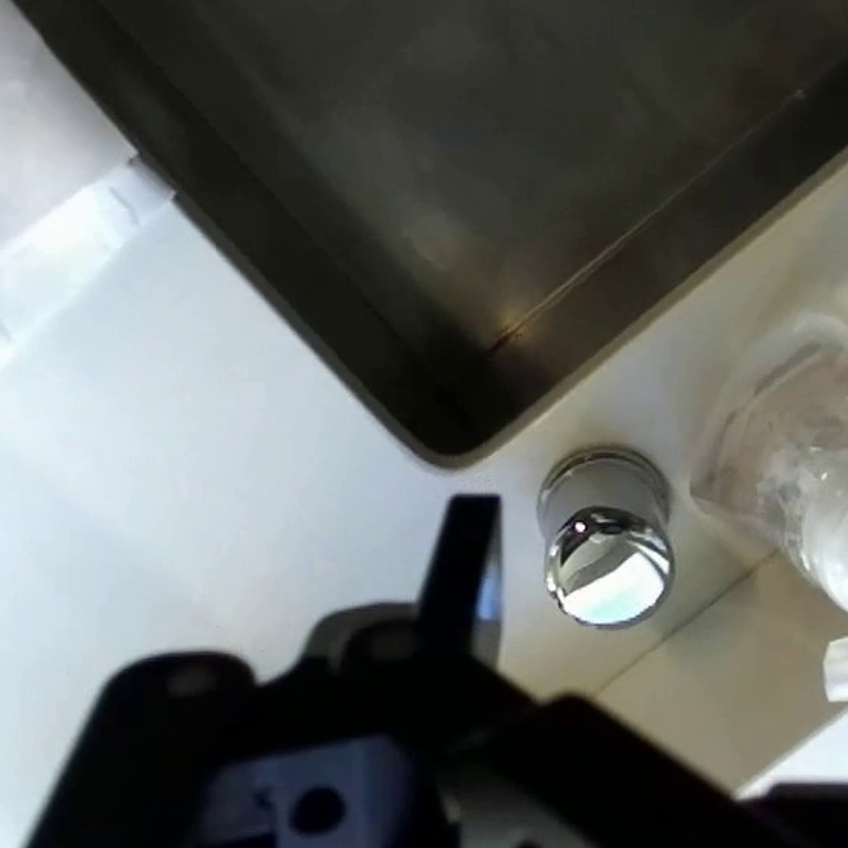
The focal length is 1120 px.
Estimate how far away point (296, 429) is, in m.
0.381
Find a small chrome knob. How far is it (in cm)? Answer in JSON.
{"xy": [600, 508], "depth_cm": 34.7}
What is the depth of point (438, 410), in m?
0.473
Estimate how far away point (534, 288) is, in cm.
54.8
